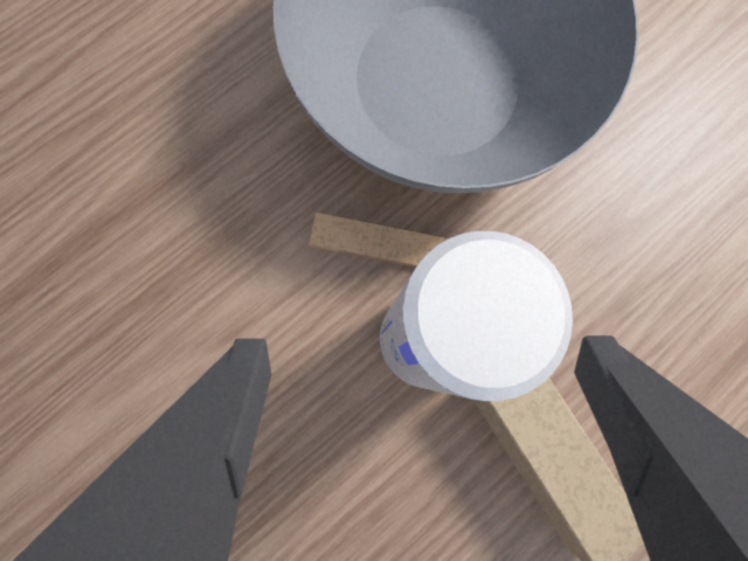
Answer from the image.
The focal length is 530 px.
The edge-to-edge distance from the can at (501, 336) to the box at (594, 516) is 0.4 cm.
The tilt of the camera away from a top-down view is 10 degrees.
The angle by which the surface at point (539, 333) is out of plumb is 90 degrees.
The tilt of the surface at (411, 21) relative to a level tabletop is 0 degrees.
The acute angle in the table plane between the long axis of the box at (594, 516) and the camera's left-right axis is 58 degrees.
